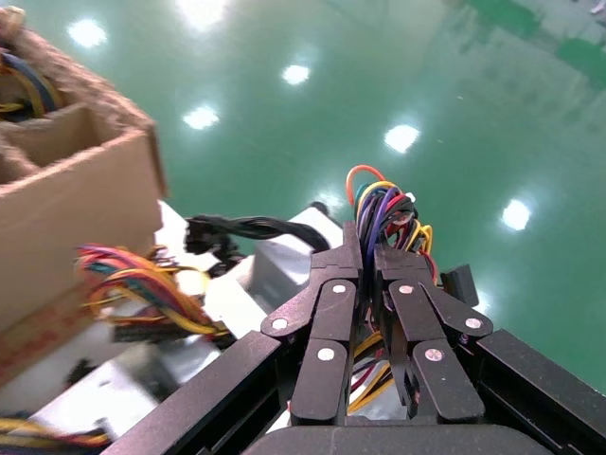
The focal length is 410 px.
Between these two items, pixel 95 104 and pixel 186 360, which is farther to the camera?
pixel 95 104

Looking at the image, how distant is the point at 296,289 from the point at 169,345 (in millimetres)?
121

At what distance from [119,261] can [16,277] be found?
0.487 feet

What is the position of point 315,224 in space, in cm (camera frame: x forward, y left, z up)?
(42.8, -1.4, 0.3)

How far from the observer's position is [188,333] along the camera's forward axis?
32.1 centimetres

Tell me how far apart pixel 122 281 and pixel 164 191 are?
0.764ft

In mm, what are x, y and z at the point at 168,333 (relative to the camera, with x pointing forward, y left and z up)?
(315, 100, -79)

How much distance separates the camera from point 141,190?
17.64 inches

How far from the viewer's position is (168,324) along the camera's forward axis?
31.7 centimetres

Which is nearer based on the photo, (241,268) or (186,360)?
(186,360)

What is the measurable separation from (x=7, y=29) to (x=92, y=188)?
0.229m

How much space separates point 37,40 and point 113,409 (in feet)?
1.337

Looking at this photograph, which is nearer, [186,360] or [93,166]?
[186,360]

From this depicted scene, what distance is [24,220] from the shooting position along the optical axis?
36.0cm

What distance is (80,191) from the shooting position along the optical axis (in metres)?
0.388

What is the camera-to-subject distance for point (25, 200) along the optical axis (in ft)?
1.153

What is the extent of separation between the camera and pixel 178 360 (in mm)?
317

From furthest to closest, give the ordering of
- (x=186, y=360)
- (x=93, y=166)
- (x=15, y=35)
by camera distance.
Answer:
1. (x=15, y=35)
2. (x=93, y=166)
3. (x=186, y=360)

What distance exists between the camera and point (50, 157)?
17.90 inches

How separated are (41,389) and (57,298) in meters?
0.138

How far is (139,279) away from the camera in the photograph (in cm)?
29.2

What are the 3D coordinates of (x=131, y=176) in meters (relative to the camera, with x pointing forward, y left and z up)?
(0.428, 0.171, 0.051)

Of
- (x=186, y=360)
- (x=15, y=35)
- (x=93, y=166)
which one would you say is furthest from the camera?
(x=15, y=35)
